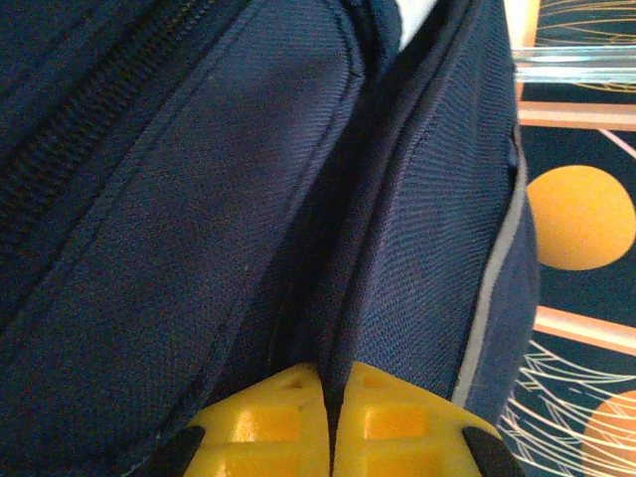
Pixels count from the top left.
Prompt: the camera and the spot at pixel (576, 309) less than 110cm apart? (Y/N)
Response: Y

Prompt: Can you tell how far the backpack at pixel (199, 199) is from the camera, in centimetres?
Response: 9.0cm

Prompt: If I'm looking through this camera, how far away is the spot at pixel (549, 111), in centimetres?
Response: 68.2cm

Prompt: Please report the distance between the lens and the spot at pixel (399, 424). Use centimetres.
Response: 7.2cm

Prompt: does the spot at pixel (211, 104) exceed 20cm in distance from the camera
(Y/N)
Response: N

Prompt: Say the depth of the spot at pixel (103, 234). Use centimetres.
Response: 7.7cm

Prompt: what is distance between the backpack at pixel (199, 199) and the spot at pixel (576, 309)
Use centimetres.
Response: 72.8cm

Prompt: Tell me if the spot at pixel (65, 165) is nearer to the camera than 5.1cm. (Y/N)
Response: N

